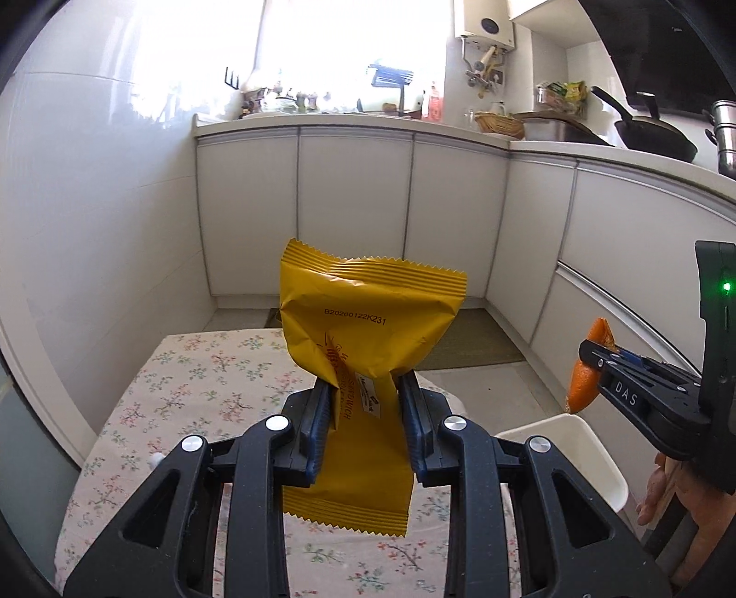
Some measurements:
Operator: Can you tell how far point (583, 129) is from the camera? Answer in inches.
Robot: approx. 23.5 inches
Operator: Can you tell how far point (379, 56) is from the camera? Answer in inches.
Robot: approx. 40.4 inches
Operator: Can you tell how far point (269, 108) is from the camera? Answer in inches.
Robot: approx. 40.6 inches
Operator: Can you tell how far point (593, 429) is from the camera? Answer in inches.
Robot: approx. 20.2 inches
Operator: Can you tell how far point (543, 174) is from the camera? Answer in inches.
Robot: approx. 28.9 inches
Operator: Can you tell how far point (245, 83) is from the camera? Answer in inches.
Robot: approx. 42.1 inches
